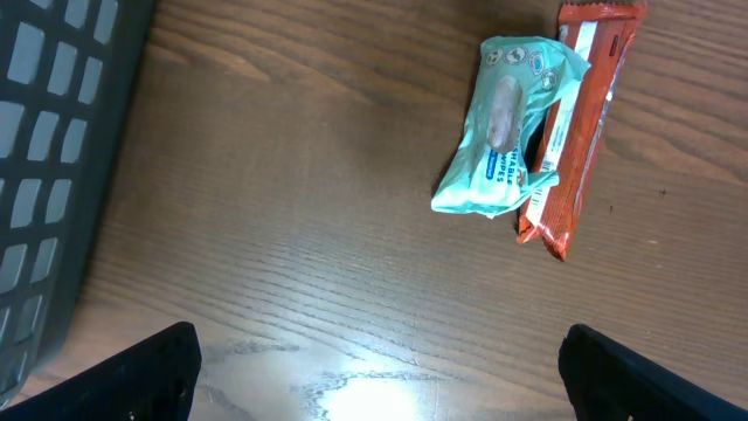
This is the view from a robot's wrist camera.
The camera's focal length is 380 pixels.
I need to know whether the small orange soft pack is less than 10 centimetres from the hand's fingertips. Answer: Nope.
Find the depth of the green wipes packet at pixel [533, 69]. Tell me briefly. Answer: I'd say 22.3 centimetres.
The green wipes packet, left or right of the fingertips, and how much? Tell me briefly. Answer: Probably 9.3 centimetres to the right.
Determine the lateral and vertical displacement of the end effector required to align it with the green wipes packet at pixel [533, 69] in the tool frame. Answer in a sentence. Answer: The gripper should go 9.3 centimetres to the right and 4.9 centimetres up.
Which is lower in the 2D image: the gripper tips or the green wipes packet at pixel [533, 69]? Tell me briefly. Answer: The gripper tips are lower in the 2D image.
